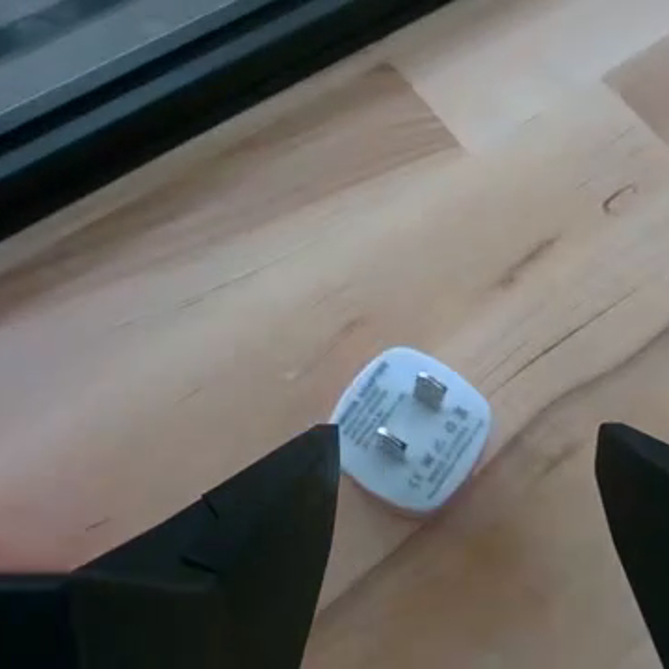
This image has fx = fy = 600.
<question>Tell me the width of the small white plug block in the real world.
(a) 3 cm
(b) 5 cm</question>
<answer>a</answer>
